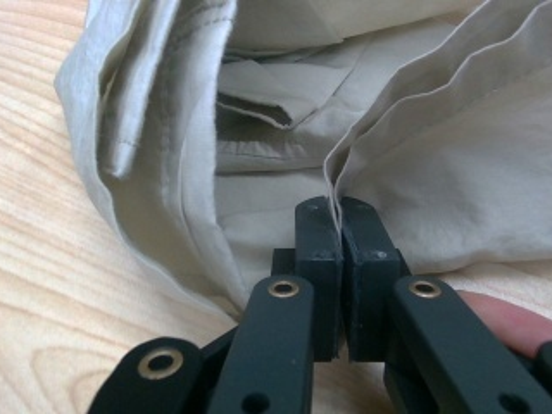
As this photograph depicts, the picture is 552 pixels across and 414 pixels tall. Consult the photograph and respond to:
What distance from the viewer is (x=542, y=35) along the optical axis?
0.309 ft

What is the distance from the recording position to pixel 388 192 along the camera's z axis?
104mm

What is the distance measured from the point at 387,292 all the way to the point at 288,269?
2.2cm

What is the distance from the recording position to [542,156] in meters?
0.095

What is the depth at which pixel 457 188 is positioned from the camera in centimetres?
9.7

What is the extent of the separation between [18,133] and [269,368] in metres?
0.152

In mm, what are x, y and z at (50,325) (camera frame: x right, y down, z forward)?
(-65, 34, 113)

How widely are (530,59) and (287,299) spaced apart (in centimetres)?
10.2

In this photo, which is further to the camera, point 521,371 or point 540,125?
point 540,125

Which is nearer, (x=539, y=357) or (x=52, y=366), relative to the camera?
(x=539, y=357)

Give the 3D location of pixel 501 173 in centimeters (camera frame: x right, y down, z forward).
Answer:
(6.1, -0.9, 9.7)

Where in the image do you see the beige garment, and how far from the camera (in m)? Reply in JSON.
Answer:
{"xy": [489, 163], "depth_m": 0.099}

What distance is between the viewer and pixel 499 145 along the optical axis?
0.327 feet

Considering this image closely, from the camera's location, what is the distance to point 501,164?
9.8 centimetres

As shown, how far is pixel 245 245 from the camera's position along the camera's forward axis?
99 mm

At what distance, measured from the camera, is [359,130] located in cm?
9.9

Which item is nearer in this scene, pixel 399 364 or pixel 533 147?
pixel 399 364
